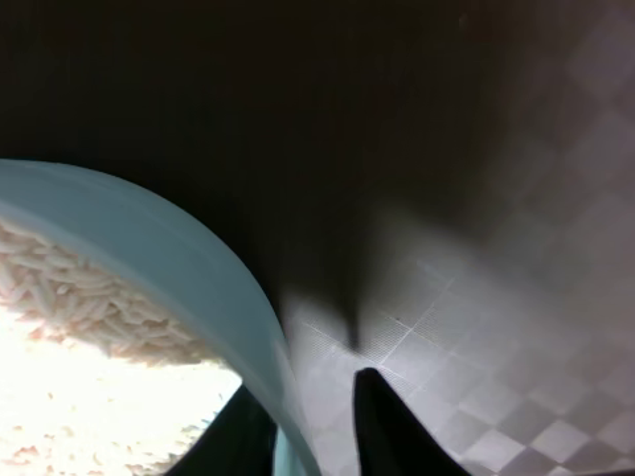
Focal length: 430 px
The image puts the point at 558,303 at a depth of 10.1 centimeters.
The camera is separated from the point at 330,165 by 9.1 centimeters.
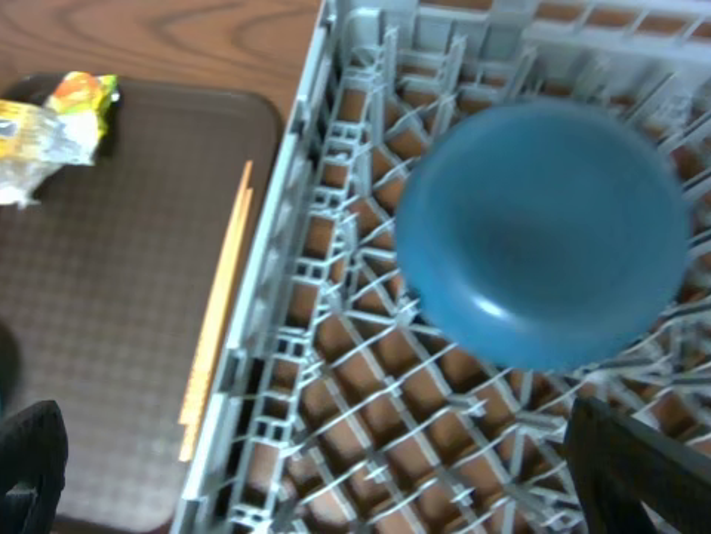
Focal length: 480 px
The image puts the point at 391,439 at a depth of 38.3 centimeters.
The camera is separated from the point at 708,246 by 38.4 centimeters.
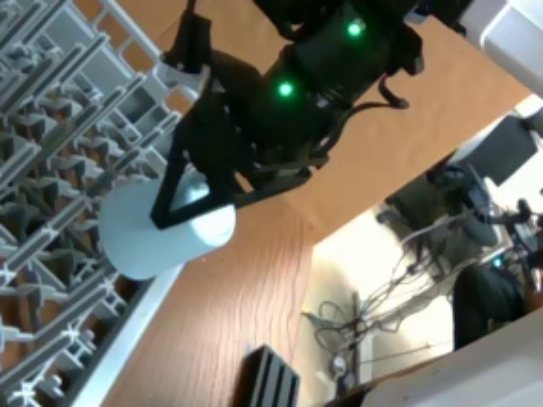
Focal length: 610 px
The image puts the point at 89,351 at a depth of 49.0 centimeters.
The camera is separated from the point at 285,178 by 43.5 centimeters.
